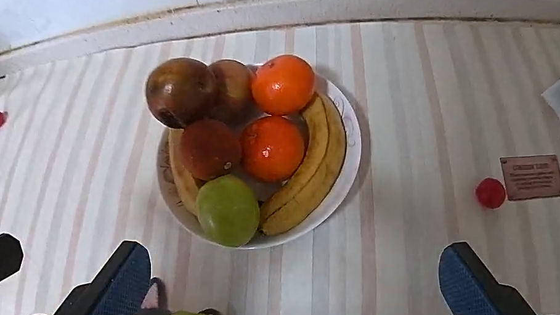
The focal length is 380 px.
If a text caption were centered exactly between the green apple located at [229, 211] and the brown card located at [532, 179], on which side of the caption would the green apple located at [229, 211] be: right or left?
left
Rotate this image 180 degrees: would the brownish fruit located at [212, 155] then appear lower than the dark apple located at [180, 92]?
no
Suppose a light puff of air blows the brown card located at [532, 179] slightly toward the camera's left. Do the brown card located at [532, 179] and the green apple located at [229, 211] end up further apart or closer together?
closer together
